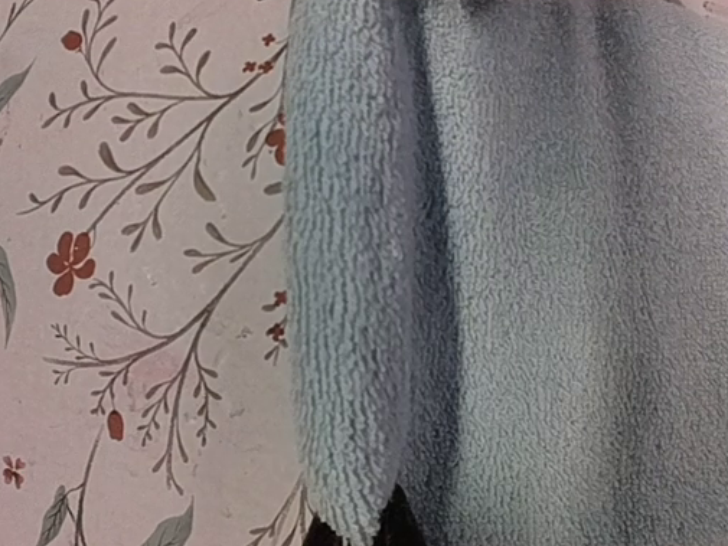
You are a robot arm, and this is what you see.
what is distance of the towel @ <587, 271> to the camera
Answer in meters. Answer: approximately 0.114 m
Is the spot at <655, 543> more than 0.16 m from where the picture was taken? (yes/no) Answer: no
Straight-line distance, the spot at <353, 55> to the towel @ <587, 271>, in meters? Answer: approximately 0.075 m
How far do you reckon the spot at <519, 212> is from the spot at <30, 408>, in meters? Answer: approximately 0.147 m
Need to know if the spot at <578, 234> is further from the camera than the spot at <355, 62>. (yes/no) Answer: yes
